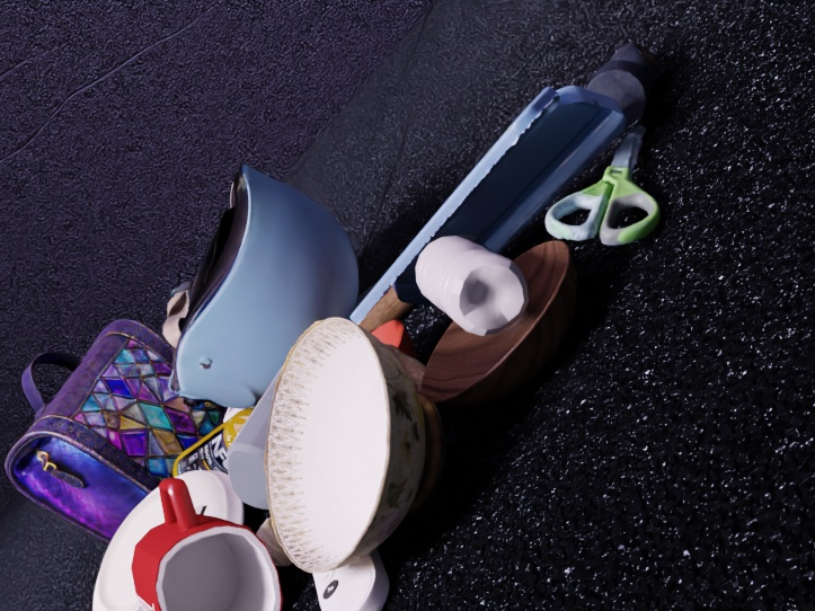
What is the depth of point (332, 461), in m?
0.654
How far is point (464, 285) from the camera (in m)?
0.590
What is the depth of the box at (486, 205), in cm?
70.3
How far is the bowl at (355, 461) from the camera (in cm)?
58.9
